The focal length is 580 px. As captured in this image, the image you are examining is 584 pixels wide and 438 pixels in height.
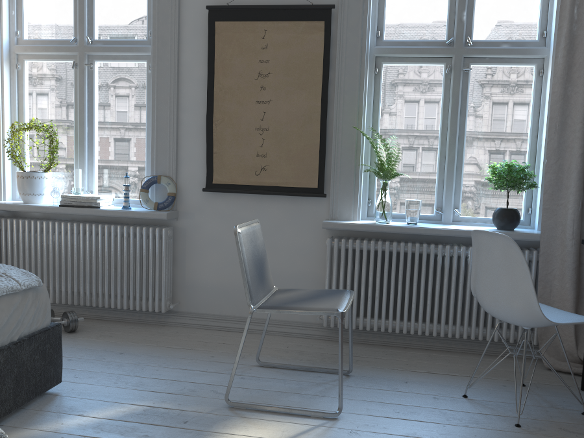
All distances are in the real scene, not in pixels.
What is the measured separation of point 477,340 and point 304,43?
206cm

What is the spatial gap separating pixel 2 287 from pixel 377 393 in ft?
5.60

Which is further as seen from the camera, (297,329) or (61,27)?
(61,27)

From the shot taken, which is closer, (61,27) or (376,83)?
(376,83)

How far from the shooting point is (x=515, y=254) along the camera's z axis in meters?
2.39

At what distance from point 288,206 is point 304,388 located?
48.3 inches

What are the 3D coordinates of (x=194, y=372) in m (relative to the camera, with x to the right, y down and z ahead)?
(-0.50, 0.78, 2.94)

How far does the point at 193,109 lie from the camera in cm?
366

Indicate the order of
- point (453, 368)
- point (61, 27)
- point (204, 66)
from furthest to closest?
point (61, 27)
point (204, 66)
point (453, 368)

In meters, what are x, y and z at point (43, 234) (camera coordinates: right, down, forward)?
(-1.62, 0.10, 3.78)

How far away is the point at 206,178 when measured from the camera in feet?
12.1

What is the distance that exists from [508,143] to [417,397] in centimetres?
165

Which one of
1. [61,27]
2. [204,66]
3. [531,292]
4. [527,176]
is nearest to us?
[531,292]

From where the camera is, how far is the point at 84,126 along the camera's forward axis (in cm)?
390

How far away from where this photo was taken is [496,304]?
252cm

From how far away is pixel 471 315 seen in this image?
3369 mm

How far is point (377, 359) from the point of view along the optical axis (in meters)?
3.24

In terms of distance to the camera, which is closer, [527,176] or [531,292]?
[531,292]

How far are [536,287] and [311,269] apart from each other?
1329mm

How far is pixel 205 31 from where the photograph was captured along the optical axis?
361 centimetres

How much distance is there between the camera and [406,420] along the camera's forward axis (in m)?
2.44

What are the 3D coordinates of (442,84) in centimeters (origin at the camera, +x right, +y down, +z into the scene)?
(91, -81, 348)

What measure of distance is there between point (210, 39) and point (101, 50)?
0.80 metres
